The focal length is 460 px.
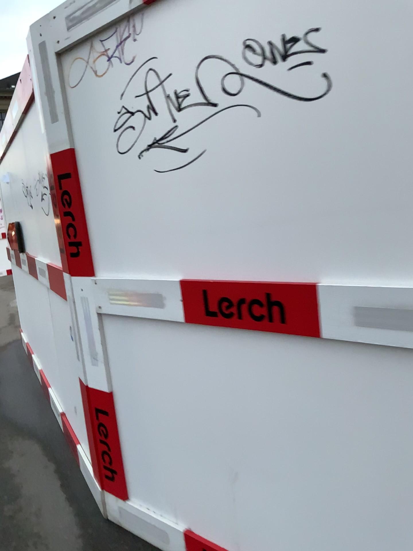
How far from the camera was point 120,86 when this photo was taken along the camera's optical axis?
1551mm

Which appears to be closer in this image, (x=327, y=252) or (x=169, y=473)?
(x=327, y=252)

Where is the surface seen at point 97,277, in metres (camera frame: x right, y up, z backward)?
(-0.43, -0.03, -1.82)

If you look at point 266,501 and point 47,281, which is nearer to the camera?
point 266,501

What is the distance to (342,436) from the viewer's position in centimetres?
125

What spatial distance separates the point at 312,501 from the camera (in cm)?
135

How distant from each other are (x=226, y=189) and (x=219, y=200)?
41 mm

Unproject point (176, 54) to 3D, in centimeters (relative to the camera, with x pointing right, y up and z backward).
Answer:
(-9, 65, -137)

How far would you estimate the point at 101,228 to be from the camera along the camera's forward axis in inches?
69.5

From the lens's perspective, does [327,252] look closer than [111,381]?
Yes

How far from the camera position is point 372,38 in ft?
3.29

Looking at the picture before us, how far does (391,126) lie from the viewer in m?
1.01

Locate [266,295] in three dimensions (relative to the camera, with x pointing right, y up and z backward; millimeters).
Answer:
(174, -72, -1297)

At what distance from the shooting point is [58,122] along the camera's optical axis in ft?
5.97

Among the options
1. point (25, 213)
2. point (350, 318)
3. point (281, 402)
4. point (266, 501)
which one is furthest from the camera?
point (25, 213)

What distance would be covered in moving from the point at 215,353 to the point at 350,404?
46 cm

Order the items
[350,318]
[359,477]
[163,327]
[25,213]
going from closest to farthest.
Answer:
[350,318] → [359,477] → [163,327] → [25,213]

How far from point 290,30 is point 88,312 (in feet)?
4.27

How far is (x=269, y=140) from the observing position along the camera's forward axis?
122 cm

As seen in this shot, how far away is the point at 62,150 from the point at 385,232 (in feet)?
4.42

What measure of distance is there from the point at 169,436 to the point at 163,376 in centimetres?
24

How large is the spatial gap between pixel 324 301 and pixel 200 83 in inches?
28.2

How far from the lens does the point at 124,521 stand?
2.01m
